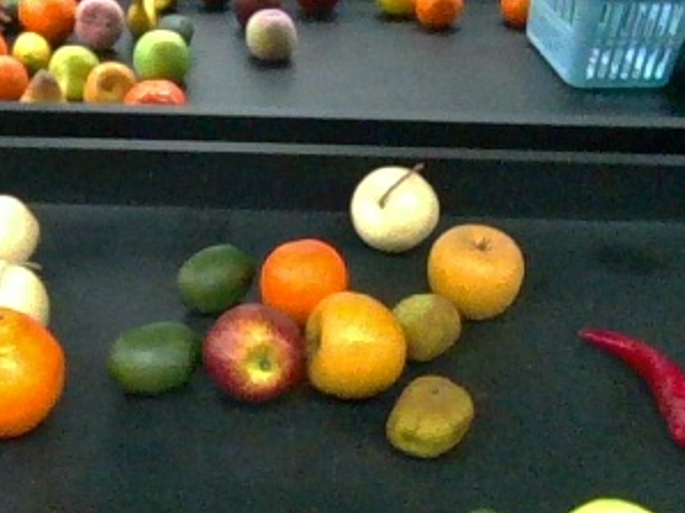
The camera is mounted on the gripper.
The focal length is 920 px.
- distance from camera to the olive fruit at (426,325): 76 cm
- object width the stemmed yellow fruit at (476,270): 9 cm
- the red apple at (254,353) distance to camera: 73 cm
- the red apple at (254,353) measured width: 8 cm
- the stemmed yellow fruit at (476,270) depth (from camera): 81 cm
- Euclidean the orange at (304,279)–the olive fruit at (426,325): 11 cm
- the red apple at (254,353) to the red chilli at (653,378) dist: 33 cm
